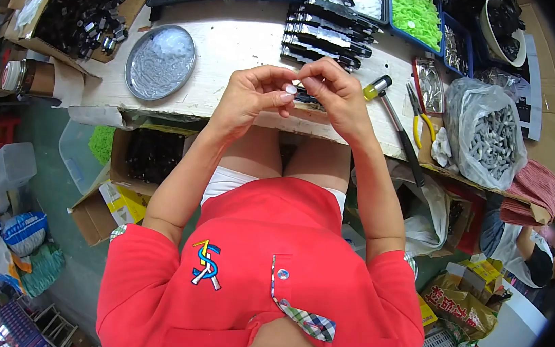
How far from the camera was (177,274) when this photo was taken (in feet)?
0.548

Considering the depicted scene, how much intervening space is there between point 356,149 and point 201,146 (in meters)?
0.189

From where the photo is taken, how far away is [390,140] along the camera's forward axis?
13.89 inches

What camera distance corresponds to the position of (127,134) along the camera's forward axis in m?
0.644

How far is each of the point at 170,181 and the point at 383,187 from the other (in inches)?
11.71

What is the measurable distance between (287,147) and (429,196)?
438mm

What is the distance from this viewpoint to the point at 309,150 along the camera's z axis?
1.691 ft

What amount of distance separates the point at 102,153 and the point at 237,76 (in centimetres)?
114.4

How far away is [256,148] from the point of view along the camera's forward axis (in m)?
0.479

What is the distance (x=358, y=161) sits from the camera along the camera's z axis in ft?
0.874

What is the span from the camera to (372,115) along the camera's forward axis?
1.122ft

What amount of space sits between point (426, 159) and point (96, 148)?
143.3 cm

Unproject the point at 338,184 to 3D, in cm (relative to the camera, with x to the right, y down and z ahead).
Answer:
(14.4, 2.5, 47.7)

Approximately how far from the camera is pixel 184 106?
31.5cm

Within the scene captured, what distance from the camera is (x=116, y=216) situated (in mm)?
619

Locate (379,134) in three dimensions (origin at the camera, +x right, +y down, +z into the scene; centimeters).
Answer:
(19.0, -7.1, 35.0)

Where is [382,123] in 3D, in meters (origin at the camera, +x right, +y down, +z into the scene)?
(0.196, -0.090, 0.345)

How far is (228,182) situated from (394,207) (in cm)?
33.6
